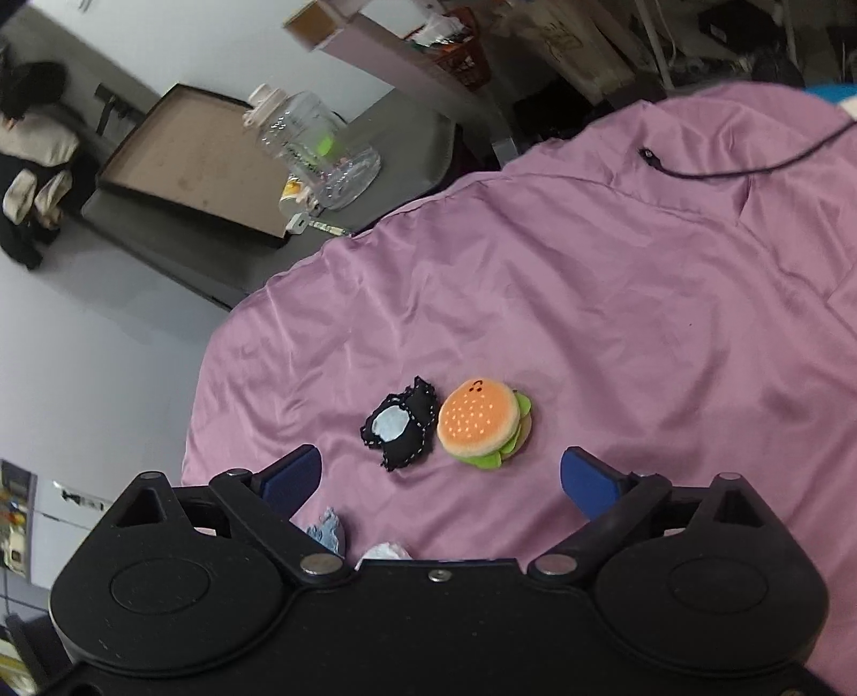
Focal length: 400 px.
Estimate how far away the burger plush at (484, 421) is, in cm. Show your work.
Real span ≈ 4.9 cm
Opposite edges: (463, 461), (504, 384)
Span in pixels = √((504 − 463)² + (461 − 384)²) = 87 px
Distance from the camera = focal length × real span ÷ span in pixels = 400 × 4.9 ÷ 87 = 22.5 cm
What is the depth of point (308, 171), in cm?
52.2
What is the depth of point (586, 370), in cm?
21.5
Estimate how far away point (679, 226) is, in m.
0.213
